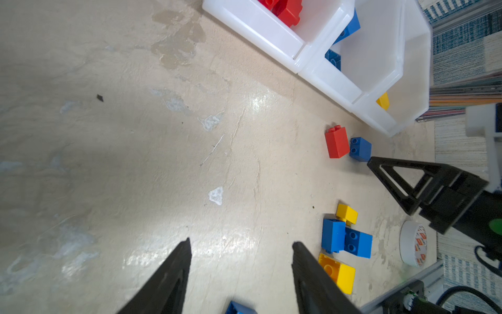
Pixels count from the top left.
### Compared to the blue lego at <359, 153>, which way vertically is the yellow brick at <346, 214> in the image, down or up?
down

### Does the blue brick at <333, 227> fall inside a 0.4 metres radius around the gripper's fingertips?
yes

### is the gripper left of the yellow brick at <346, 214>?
yes

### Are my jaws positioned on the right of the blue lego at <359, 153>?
no

